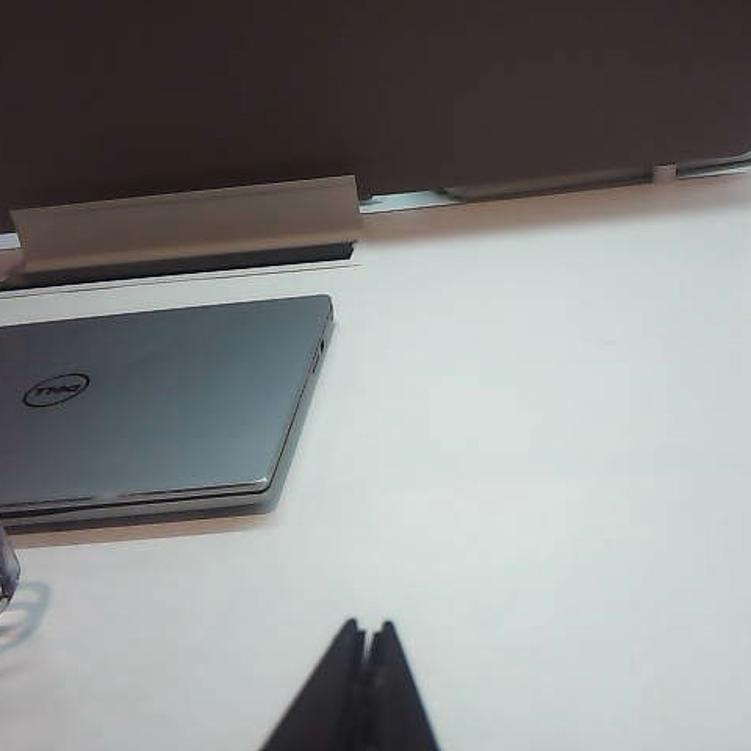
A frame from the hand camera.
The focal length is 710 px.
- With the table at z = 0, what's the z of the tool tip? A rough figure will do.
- The tips are 15 cm up.
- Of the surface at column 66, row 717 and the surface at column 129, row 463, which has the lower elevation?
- The surface at column 66, row 717 is lower.
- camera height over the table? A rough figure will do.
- The camera is at 23 cm.
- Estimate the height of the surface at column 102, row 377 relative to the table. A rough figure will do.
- Its height is 2 cm.
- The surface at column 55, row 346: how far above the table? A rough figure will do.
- Its height is 2 cm.
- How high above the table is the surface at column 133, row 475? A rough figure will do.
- Its height is 2 cm.
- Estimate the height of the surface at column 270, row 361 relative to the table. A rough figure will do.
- It's 2 cm up.
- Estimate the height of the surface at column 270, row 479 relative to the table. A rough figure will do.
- It's 2 cm up.
